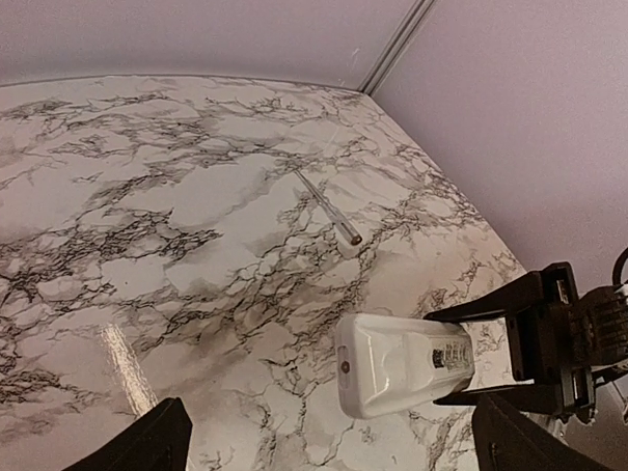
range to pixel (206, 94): 19.7 inches
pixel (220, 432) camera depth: 8.8 inches
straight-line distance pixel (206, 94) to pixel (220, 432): 18.3 inches
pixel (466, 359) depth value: 7.9 inches
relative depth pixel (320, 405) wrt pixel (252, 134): -8.2 inches
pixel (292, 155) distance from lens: 19.4 inches
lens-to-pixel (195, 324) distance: 10.7 inches
